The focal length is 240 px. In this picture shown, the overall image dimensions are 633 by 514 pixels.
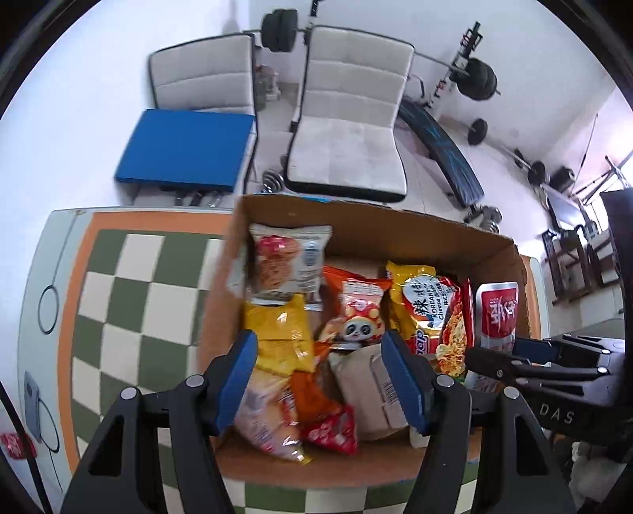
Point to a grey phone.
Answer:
[32, 399]

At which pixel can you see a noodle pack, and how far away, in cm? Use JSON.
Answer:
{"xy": [431, 312], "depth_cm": 25.6}

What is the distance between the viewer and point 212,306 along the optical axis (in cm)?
18.7

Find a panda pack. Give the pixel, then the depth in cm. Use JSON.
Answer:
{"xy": [356, 316], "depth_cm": 24.1}

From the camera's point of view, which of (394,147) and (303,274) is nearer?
(303,274)

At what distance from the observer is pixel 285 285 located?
0.257 metres

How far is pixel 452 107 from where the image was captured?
4.992ft

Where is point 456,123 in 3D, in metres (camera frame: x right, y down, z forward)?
(1.296, -1.360, 1.668)

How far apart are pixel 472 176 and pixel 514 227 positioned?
0.574m

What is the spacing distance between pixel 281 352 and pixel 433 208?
1.381 metres

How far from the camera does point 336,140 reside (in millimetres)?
816

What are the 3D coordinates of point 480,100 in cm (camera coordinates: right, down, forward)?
(108.6, -113.0, 103.2)

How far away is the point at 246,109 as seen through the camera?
686 mm

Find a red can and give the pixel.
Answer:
[16, 445]

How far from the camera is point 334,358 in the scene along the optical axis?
10.28 inches

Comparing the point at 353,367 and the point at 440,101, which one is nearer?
the point at 353,367

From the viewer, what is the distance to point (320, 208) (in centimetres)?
23.2

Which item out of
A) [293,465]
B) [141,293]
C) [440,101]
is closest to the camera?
[293,465]

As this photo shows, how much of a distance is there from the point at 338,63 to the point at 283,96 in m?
1.195

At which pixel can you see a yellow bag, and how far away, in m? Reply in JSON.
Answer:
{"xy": [277, 332], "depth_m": 0.229}

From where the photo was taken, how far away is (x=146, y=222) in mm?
317

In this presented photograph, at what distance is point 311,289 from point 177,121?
2.561 feet

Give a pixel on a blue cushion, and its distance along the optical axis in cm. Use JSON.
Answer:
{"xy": [186, 146], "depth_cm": 60.9}
